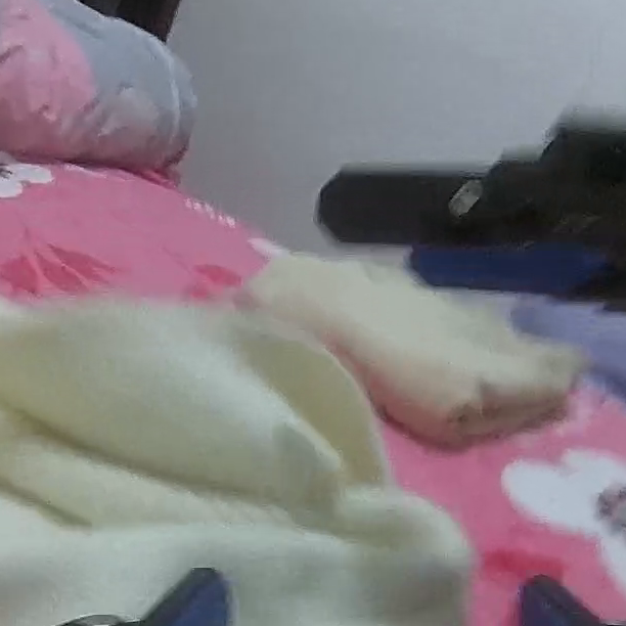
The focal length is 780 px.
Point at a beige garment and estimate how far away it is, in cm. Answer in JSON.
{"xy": [447, 369], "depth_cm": 55.0}
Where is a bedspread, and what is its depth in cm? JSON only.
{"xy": [600, 503], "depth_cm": 54.6}
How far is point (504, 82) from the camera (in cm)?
146.2
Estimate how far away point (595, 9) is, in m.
1.337
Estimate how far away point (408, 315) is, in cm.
64.6
